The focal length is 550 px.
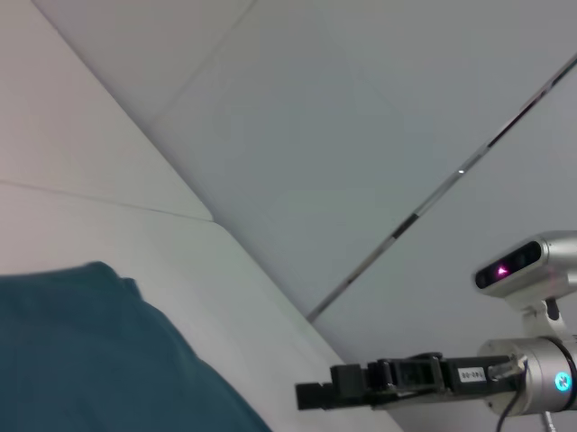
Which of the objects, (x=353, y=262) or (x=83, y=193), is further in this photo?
(x=353, y=262)

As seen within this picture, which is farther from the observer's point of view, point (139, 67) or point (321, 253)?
point (139, 67)

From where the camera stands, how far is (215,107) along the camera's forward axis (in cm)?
82.6

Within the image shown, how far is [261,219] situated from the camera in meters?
0.79

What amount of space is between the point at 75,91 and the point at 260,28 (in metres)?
0.28

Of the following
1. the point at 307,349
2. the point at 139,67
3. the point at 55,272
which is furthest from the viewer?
the point at 139,67

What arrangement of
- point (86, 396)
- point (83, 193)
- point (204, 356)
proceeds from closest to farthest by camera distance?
point (86, 396) → point (204, 356) → point (83, 193)

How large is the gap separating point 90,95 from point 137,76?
10.6cm

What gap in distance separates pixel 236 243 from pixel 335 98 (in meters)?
0.24

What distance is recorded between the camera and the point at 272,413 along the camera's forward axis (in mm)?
468

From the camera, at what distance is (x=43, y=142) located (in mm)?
546

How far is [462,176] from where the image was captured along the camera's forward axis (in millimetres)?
707

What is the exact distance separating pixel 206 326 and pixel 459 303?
35.4cm

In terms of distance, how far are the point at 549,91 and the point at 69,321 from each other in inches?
24.09

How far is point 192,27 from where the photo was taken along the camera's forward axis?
84.5 cm

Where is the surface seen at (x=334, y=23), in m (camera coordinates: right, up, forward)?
(0.073, 0.273, 0.769)

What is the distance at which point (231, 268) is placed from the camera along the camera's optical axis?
0.67 metres

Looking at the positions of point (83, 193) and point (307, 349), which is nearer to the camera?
point (83, 193)

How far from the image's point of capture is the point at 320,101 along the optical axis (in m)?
0.77

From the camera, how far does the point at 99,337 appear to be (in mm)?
341

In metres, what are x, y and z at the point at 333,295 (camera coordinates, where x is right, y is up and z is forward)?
(0.069, -0.104, 0.749)

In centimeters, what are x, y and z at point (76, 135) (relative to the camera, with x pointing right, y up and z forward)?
(-23.5, 9.6, 62.9)

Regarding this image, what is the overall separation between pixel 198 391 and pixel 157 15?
2.257 feet
